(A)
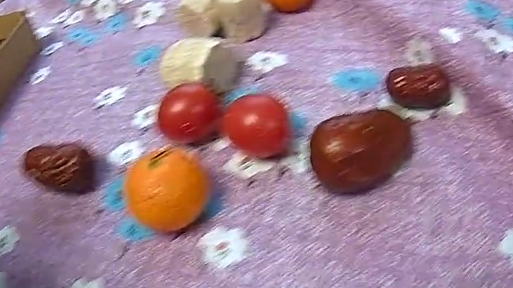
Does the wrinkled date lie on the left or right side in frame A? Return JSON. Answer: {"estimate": "left"}
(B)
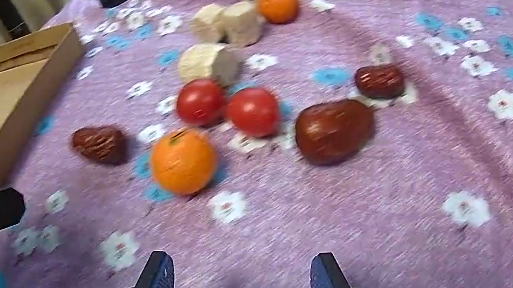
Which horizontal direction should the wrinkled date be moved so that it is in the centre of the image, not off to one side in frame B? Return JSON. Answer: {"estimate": "right"}
